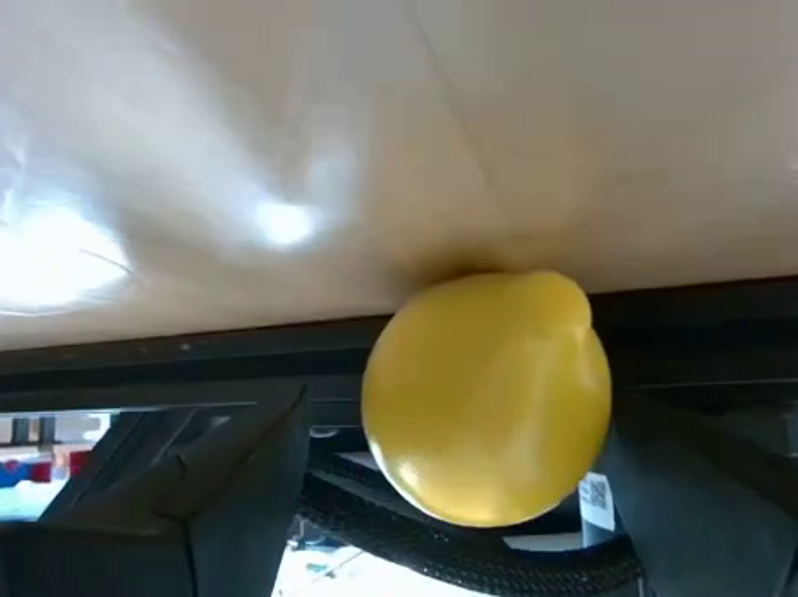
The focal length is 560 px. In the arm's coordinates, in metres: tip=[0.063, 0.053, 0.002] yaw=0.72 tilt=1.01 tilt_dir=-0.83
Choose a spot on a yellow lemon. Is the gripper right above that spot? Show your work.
Yellow lemon: at (489, 417)
Going straight down, the gripper lands at: (445, 275)
Gap right in the image ≈ 0.005 m
Gap up in the image ≈ 0.014 m (measured in the arm's xy plane; from this camera angle, the point appears below the landing spot)
Image right, in the arm's axes = (cos(yaw), sin(yaw)) = (cos(0.72), sin(0.72)) = (0.752, 0.659)
Image up, in the arm's axes = (-sin(yaw), cos(yaw)) = (-0.659, 0.752)
Move = gap right × image right + gap up × image up = 0.005 × (0.752, 0.659) + 0.014 × (-0.659, 0.752) = (-0.005, 0.014) m
Target = tip + move = (0.063, 0.053) + (-0.005, 0.014) = (0.058, 0.067) m
Length of the move = √((-0.005)² + 0.014²) = 0.015 m
Lined up (within 0.02 m)? 0.015 < 0.02, so yes
